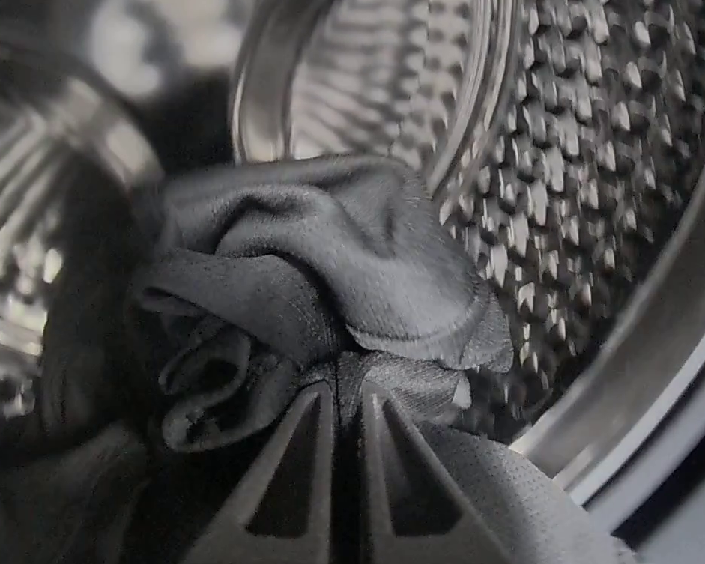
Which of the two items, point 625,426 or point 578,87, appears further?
point 578,87

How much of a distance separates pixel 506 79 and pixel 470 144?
2.41 inches

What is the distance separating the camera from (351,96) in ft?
0.756

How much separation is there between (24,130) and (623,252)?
340 mm

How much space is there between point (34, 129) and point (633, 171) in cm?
33.7

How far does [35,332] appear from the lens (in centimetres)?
23.7

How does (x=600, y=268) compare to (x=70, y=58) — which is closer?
(x=70, y=58)

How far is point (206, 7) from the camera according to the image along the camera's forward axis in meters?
0.142

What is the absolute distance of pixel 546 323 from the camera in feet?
0.795

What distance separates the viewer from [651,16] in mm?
151

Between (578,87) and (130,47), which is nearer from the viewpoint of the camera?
(130,47)

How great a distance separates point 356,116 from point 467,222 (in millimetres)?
127

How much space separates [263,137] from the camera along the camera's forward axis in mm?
194

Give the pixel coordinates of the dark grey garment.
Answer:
(323, 255)

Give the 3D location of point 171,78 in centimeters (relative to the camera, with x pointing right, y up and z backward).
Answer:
(-8.7, 9.3, -15.6)

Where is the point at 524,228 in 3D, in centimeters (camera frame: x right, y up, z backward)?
(12.2, 3.4, -26.4)

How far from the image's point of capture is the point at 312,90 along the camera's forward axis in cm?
20.5

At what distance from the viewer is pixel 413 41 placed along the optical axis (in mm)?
239
